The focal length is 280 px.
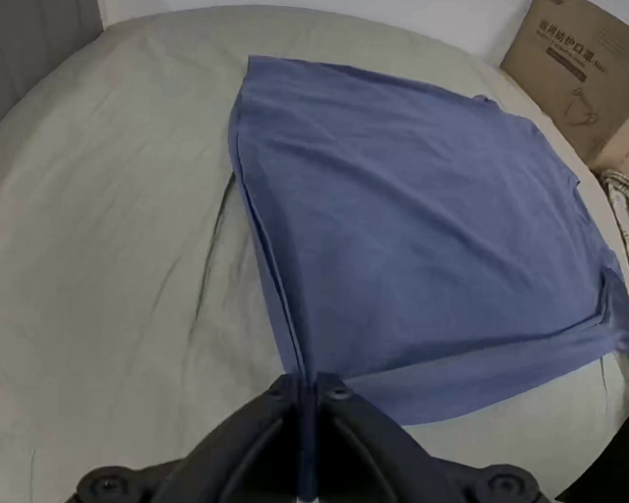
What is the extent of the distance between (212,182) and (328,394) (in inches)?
8.20

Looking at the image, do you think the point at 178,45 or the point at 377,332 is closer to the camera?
the point at 377,332

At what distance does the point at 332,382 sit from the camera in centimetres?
9.6

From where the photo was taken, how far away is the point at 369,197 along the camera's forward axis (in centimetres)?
24.1

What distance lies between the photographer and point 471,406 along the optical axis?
0.568 feet

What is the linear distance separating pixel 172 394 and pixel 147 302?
0.07m

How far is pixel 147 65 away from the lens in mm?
352

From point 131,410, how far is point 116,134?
0.960 feet

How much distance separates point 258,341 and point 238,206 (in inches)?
4.45

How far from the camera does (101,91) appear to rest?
304 millimetres

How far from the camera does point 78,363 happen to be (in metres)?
0.14

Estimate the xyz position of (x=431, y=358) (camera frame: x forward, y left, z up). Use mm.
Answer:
(183, -87, -78)

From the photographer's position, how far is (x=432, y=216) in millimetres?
241

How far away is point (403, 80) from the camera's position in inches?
15.25

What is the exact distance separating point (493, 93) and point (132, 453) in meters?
0.90

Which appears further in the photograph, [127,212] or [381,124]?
[381,124]

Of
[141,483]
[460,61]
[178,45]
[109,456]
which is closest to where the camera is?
[141,483]

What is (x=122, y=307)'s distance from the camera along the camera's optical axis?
165mm

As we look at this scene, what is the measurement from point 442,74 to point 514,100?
28.6 centimetres

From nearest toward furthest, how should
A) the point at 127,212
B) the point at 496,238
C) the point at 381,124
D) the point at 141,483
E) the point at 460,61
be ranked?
the point at 141,483 → the point at 127,212 → the point at 496,238 → the point at 381,124 → the point at 460,61

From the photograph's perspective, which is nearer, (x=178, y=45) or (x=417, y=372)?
(x=417, y=372)

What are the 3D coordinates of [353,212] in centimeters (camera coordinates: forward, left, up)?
(22.9, -3.3, 3.2)

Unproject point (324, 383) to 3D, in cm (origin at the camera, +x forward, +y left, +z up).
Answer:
(9.5, -0.4, -4.9)
